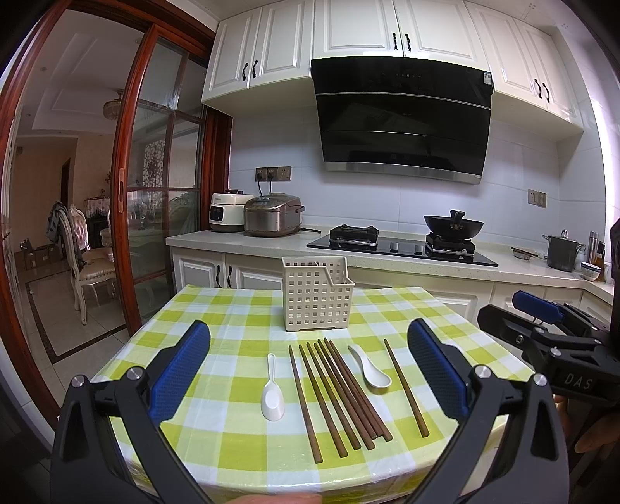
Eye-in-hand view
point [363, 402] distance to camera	0.290 m
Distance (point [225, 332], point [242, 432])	0.265 m
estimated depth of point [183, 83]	1.096 m
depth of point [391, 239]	1.230 m
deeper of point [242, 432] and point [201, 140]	Point [201, 140]
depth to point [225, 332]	0.472 m
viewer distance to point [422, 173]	1.123 m
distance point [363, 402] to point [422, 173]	1.178 m
